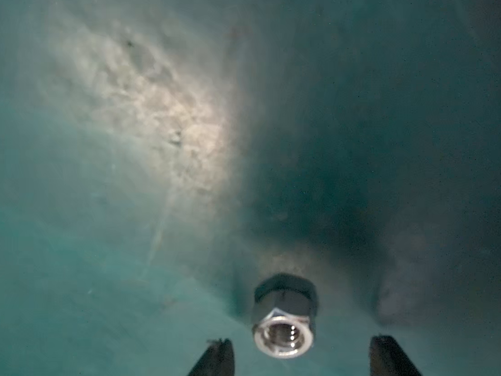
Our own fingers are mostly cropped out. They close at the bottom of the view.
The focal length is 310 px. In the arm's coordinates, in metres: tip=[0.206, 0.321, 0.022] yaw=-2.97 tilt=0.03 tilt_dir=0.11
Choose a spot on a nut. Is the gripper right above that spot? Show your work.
Nut: pixel (284, 310)
Spot straight below the gripper: (294, 359)
Gap right in the picture ~ -0.004 m
Gap up in the picture ~ 0.019 m
Picture right, in the arm's axes = (cos(yaw), sin(yaw)) = (cos(-2.97), sin(-2.97)) = (-0.985, -0.171)
Picture up, in the arm's axes = (-sin(yaw), cos(yaw)) = (0.171, -0.985)
Move = gap right * picture right + gap up * picture up = -0.004 * (-0.985, -0.171) + 0.019 * (0.171, -0.985) = (0.007, -0.018) m
Target = tip + move = (0.206, 0.321) + (0.007, -0.018) = (0.213, 0.303) m
Length of the move = sqrt(0.007**2 + (-0.018)**2) = 0.019 m
Lined up (within 0.02 m)? 0.019 < 0.02, so yes
